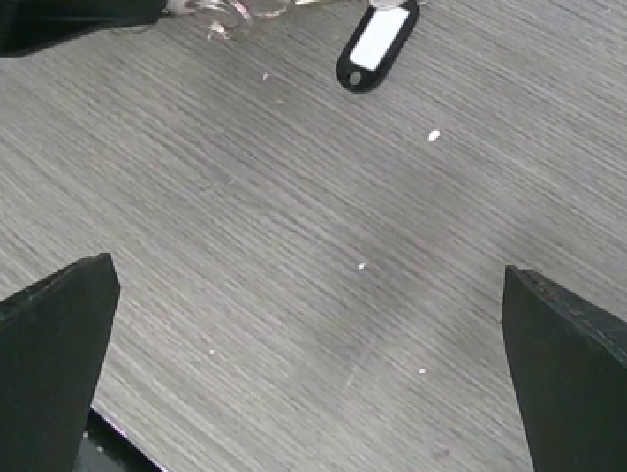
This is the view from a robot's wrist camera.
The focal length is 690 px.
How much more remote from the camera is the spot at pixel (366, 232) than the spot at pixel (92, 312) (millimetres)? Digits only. 151
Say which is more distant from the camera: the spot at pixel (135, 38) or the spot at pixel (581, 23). spot at pixel (135, 38)
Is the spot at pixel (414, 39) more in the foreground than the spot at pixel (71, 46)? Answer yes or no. Yes
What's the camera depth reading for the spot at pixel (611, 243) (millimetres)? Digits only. 266
